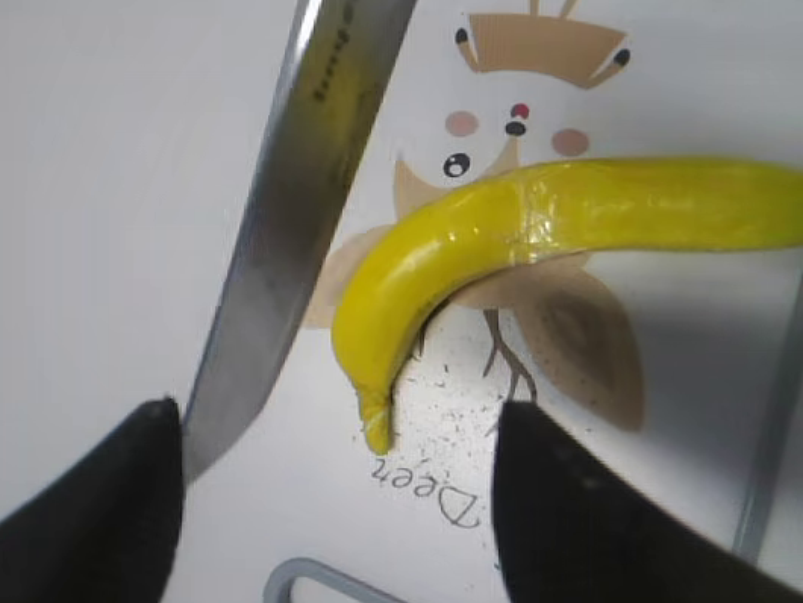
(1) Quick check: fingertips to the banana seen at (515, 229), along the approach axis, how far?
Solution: 15.2 centimetres.
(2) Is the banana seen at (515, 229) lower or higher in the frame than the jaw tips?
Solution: Higher.
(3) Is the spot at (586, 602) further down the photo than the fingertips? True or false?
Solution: True.
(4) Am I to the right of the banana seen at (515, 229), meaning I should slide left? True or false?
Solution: False.
